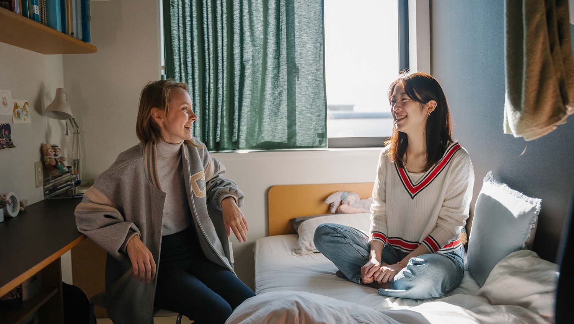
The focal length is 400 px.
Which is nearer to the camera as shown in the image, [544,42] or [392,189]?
[544,42]

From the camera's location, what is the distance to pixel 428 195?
1.70m

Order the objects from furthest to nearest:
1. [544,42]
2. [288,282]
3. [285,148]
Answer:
[285,148] → [288,282] → [544,42]

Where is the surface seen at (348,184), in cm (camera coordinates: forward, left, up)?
(257, -40, -14)

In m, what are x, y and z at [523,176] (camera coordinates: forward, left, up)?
(1.66, -0.99, -0.06)

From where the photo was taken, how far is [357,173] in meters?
2.58

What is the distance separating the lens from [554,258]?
1.47 meters

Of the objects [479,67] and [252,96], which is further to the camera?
[252,96]

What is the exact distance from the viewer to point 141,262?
4.49 ft

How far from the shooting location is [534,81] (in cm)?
84

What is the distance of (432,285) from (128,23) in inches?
86.1

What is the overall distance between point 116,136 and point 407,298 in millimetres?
1886

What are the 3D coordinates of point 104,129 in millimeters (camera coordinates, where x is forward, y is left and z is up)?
(2410, 1112, 196)

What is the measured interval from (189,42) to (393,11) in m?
1.41

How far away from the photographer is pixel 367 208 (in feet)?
8.31

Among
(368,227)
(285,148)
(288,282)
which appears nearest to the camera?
(288,282)

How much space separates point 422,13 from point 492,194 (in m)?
1.47

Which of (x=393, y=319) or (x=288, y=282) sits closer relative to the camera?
(x=393, y=319)

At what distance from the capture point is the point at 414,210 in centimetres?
172

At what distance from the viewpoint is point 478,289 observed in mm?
1501

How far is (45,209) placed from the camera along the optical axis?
5.96 ft

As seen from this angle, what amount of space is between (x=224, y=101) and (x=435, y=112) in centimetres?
135

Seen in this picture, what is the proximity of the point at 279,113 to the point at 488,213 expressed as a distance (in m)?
1.44
